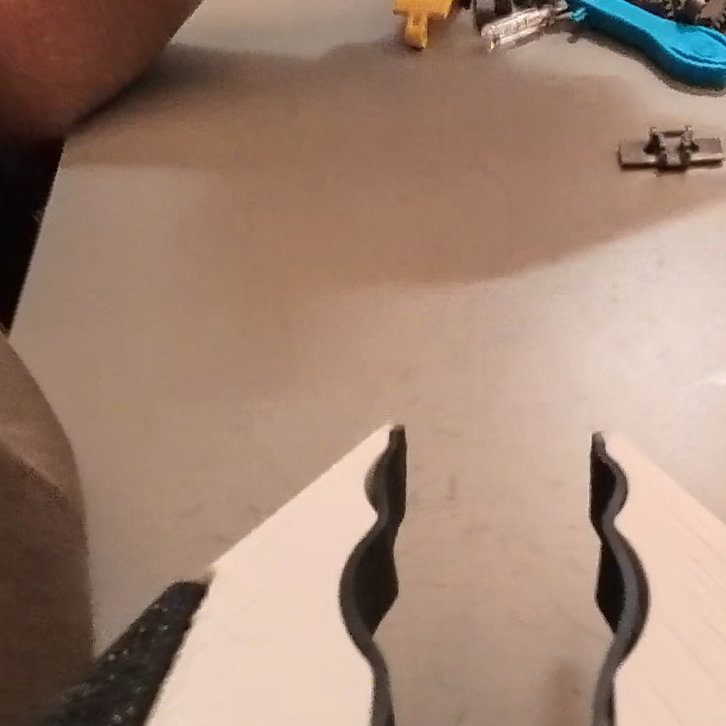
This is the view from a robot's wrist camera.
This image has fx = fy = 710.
Does the surface at column 123, row 302 sit beyond the 0.1 metres mark from the camera?
(a) Yes (b) No
=> a
Does the surface at column 705, row 634 sit beyond the 0.14 metres mark from the camera?
(a) No (b) Yes
=> a
Does the surface at column 123, row 133 sit beyond the 0.2 metres mark from the camera?
(a) No (b) Yes
=> b
Does the surface at column 25, row 184 sit beyond the 0.5 metres mark from the camera?
(a) Yes (b) No
=> b
Does the surface at column 77, row 367 sit beyond the 0.6 metres mark from the camera?
(a) Yes (b) No
=> b
Does the surface at column 430, row 24 sit beyond the 0.2 metres mark from the camera?
(a) No (b) Yes
=> b
